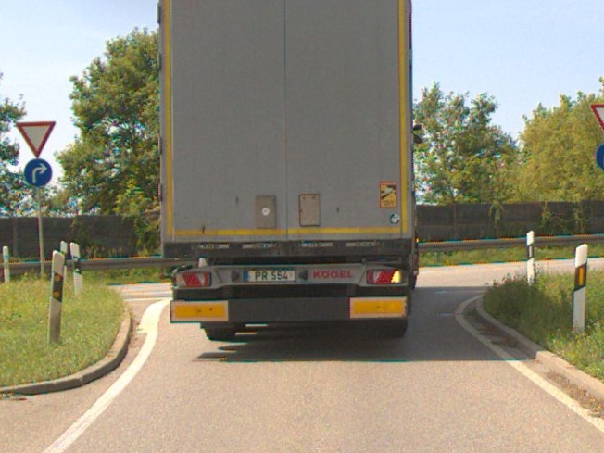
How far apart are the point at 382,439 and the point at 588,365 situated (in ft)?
12.3

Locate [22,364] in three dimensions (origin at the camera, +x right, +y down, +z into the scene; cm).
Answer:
(-240, 113, 1313)

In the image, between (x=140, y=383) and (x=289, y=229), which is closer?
(x=140, y=383)

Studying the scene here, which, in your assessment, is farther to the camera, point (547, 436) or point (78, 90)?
point (78, 90)

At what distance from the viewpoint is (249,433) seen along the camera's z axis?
10.1 m

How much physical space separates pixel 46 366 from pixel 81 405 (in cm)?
162

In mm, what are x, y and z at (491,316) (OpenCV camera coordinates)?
(2473, 1115, 19377)

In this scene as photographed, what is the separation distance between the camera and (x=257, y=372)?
571 inches

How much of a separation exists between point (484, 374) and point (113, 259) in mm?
32468

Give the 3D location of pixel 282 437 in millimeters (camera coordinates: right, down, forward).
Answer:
(-127, 1320, 9857)

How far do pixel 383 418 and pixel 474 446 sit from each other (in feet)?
4.90

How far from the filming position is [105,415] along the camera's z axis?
438 inches

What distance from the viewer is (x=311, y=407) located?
37.2 ft

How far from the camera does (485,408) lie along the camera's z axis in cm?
1114

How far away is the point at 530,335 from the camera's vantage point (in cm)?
1630

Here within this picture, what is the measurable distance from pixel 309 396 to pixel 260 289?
3.27 metres

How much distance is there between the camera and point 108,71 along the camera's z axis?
198ft

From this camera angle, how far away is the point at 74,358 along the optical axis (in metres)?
13.9

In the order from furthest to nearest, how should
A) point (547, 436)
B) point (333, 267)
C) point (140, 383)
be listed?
point (333, 267)
point (140, 383)
point (547, 436)

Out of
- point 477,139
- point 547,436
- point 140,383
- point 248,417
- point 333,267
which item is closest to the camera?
point 547,436

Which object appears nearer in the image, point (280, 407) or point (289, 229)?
point (280, 407)

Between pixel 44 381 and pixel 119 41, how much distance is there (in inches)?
1907

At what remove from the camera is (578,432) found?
32.6 ft
